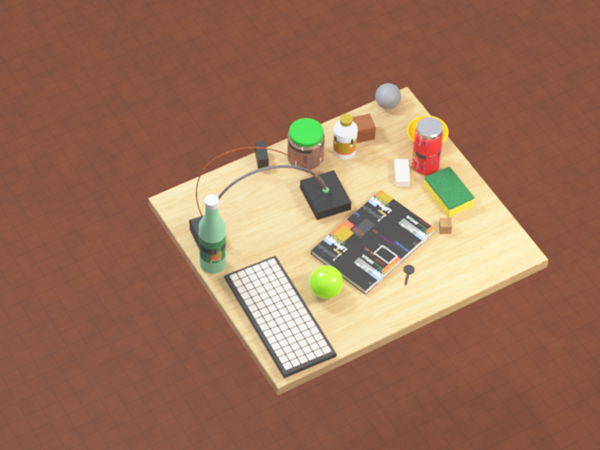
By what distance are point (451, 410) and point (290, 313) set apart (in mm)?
1121

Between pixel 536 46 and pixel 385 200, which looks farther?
pixel 536 46

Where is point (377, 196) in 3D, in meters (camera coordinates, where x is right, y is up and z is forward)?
(0.180, 0.067, 4.645)

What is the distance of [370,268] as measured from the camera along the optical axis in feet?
14.82

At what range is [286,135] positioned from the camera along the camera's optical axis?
19.713 ft

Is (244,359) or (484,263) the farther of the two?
(244,359)

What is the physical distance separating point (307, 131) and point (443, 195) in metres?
0.35

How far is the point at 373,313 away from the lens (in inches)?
175.58

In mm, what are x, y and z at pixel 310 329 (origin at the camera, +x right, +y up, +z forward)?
(22, -231, 4408)

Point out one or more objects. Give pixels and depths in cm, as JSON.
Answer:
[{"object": "block", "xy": [402, 173], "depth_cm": 468.0}, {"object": "bottle", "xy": [345, 137], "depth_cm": 466.8}]

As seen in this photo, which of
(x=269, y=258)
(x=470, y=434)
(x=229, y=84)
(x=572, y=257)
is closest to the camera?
(x=269, y=258)

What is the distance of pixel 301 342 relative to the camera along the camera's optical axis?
4.39 m

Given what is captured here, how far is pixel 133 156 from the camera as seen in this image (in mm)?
5945

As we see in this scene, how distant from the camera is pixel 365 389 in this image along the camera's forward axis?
5.46 metres

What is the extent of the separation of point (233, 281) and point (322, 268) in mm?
204

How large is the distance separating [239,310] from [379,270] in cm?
33.2

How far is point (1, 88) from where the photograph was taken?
6.10m

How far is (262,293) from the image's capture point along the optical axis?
14.649 feet
